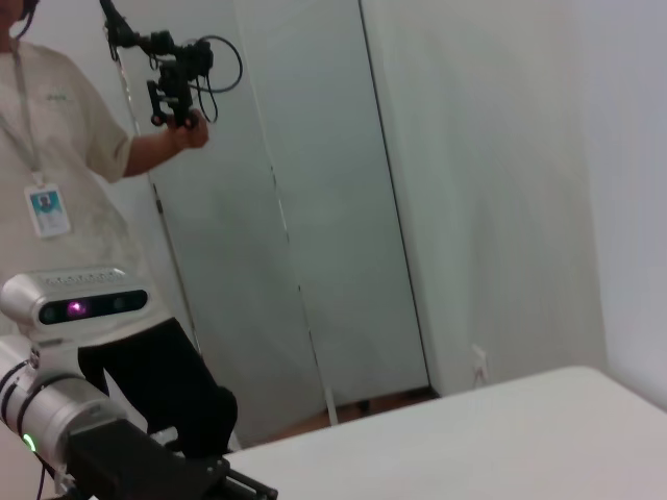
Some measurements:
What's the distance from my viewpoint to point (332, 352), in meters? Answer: It's roughly 2.14 m from the lens.
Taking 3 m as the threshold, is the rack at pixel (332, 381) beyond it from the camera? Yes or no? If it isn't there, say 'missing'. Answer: missing
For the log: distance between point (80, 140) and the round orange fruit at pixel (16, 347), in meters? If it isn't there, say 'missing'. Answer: missing
